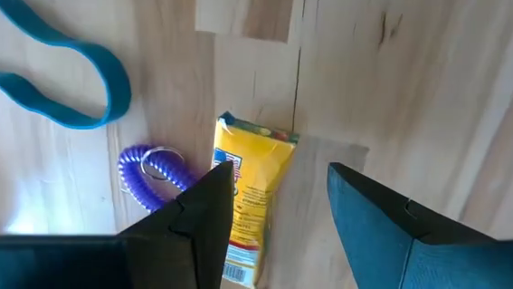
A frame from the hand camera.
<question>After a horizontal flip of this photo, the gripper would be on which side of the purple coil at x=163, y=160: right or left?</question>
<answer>left</answer>
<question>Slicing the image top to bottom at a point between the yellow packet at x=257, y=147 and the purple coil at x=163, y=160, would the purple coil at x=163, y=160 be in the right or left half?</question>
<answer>left</answer>
